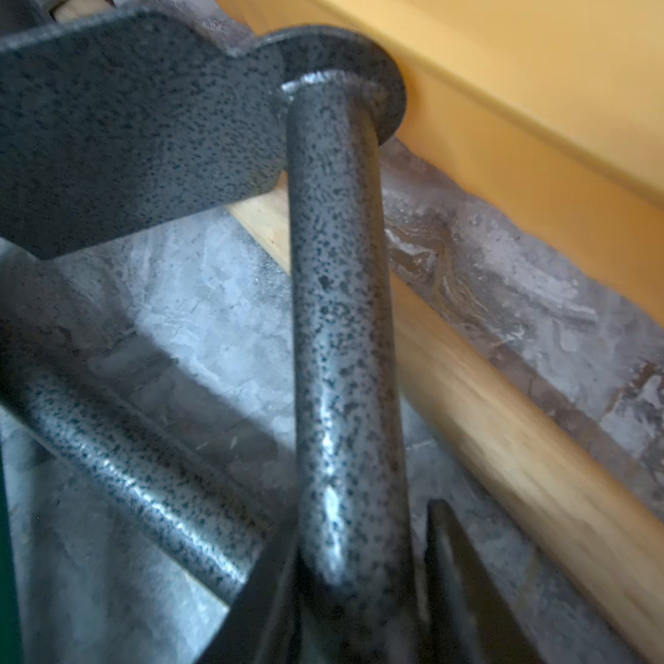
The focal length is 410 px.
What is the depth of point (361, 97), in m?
0.103
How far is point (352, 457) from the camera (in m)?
0.077
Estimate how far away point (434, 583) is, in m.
0.080
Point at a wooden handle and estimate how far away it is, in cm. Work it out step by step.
Location: (537, 452)
Edge pixels: (534, 539), (601, 466)
Apparent size = sqrt((601 - 534)^2 + (539 - 466)^2) = 99 px
Physical size: about 2.3 cm
Distance = focal length * physical size / apparent size = 410 * 2.3 / 99 = 9.5 cm
